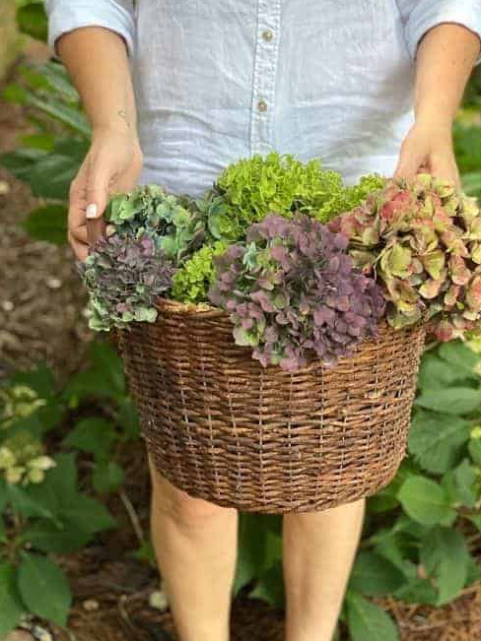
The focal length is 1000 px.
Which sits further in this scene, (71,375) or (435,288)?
(71,375)

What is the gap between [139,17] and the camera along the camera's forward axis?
1590 mm

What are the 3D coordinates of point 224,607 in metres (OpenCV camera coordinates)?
(-0.03, 0.51, 1.76)

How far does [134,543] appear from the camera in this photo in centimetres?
237

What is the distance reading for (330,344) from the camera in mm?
1186

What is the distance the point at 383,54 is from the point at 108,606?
1323 mm

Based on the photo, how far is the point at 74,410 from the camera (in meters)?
2.81

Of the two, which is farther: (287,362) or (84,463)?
(84,463)

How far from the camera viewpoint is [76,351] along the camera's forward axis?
3.20m

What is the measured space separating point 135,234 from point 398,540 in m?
1.12

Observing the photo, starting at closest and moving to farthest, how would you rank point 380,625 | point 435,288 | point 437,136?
1. point 435,288
2. point 437,136
3. point 380,625

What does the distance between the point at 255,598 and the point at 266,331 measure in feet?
3.78

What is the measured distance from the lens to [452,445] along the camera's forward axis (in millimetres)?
2046

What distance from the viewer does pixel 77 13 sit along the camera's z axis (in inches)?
61.6

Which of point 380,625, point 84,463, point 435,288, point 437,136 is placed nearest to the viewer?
point 435,288

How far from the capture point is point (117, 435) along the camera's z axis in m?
2.53

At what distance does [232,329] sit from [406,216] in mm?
251

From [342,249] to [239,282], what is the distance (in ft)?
0.43

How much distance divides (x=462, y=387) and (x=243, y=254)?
1036 mm

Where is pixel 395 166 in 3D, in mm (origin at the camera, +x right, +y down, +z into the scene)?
(247, -245, 1587)

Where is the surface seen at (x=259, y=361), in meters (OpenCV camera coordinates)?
(0.02, 0.05, 1.23)

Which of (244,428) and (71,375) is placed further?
(71,375)

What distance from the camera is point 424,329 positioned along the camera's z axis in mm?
1319
